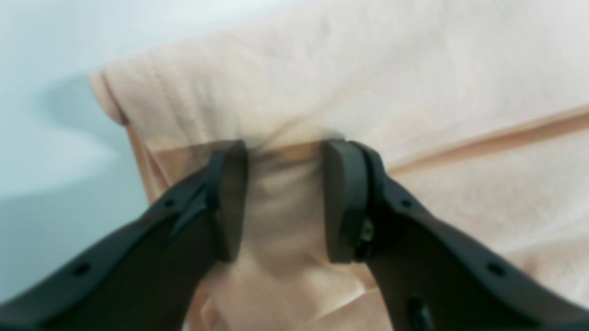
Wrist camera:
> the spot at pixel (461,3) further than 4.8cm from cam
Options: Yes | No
Yes
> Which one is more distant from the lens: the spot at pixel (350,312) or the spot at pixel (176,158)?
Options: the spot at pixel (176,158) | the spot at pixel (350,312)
the spot at pixel (350,312)
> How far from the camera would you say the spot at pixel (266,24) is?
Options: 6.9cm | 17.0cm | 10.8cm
10.8cm
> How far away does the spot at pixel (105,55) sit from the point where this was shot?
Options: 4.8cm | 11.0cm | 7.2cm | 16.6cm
11.0cm
